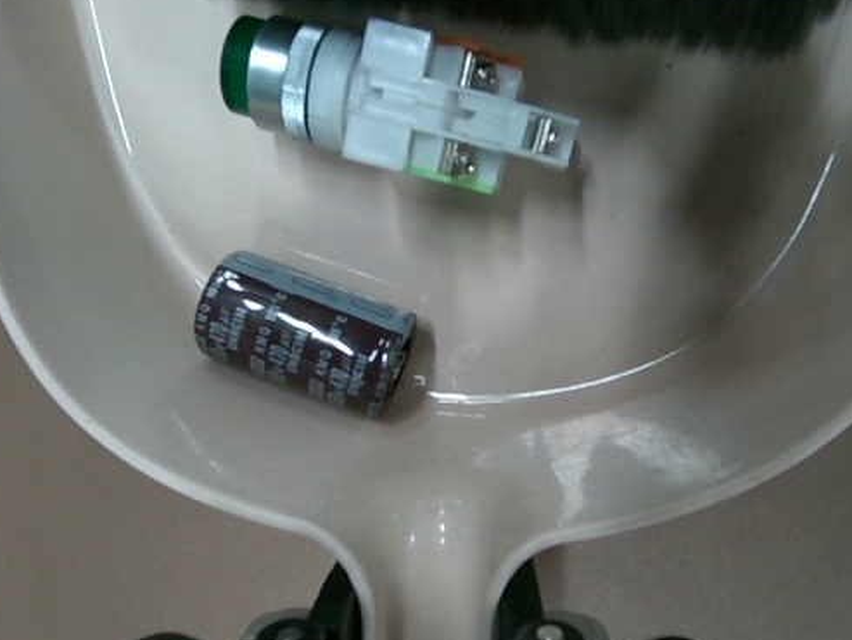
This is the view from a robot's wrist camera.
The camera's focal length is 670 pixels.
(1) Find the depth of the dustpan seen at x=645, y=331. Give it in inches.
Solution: 7.7 in
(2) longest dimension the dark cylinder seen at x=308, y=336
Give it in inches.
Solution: 2.3 in
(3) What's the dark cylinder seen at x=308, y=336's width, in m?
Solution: 0.031 m
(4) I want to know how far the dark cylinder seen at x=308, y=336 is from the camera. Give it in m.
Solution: 0.183 m
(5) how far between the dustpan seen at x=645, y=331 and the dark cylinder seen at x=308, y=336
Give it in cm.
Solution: 9.7 cm
